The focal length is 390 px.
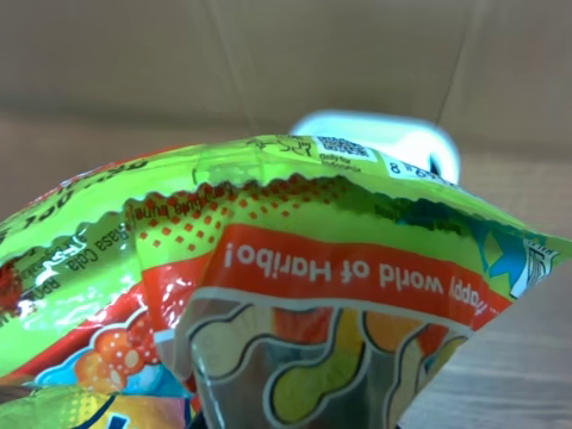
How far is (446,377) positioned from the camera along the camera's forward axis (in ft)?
0.75

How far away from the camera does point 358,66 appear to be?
24.6 cm

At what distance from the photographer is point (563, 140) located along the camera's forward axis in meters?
0.27

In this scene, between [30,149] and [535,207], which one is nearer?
[535,207]

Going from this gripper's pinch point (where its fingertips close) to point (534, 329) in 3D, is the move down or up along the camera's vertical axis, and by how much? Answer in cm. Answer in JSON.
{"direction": "down", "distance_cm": 3.6}

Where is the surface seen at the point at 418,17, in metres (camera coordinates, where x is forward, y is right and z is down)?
(0.206, 0.072, -0.106)

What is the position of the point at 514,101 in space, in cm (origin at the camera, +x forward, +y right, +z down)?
(24.8, 14.9, -7.4)

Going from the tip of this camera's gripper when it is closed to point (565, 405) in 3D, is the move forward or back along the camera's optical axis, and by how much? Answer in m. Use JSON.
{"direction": "forward", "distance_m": 0.120}

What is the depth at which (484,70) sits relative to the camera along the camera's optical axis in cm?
22.9

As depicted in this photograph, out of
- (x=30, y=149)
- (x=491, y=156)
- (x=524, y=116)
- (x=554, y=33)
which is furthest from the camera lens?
(x=30, y=149)

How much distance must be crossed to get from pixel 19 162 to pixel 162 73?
168 millimetres

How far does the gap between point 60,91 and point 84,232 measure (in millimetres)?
325

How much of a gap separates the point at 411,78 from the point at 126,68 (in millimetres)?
207

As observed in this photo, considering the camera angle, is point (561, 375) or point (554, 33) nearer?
point (554, 33)

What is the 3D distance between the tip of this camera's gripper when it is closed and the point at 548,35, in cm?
21.7

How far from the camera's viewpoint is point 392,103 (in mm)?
271

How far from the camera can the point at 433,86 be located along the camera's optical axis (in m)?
0.25

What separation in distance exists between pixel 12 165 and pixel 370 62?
320 millimetres

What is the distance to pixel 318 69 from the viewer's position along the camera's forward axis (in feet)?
0.84

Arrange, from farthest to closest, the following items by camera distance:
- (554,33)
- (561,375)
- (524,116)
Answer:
1. (524,116)
2. (561,375)
3. (554,33)

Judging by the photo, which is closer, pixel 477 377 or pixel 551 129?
pixel 477 377

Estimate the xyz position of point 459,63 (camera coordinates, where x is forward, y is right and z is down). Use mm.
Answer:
(229, 104, -91)

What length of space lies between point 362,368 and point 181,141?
0.965 feet

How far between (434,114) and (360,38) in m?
0.09

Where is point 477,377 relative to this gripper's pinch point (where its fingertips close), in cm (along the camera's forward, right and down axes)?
(13.2, 11.2, 6.3)

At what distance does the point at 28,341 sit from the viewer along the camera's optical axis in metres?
0.08

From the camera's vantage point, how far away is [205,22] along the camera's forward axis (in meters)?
0.24
